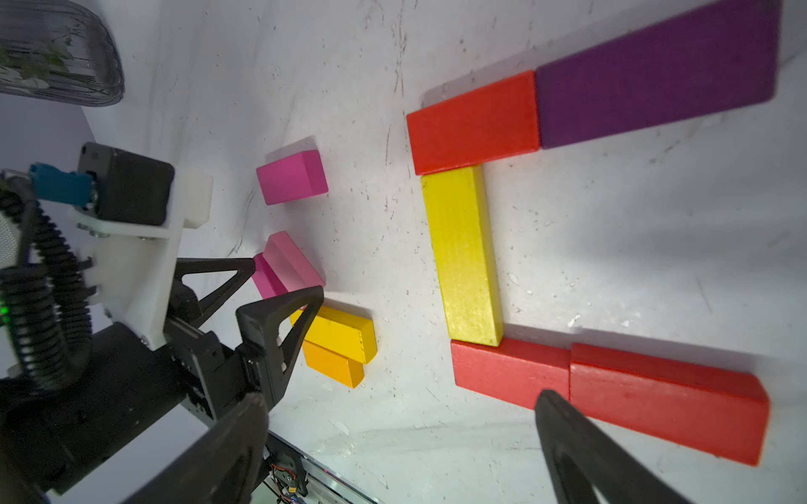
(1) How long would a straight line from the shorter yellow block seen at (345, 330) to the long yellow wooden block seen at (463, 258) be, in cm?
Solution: roughly 12.0 cm
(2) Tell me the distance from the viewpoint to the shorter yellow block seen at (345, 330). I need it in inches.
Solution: roughly 8.7 in
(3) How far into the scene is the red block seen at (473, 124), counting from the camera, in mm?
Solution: roughly 125 mm
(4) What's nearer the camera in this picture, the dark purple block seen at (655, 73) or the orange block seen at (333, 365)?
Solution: the dark purple block
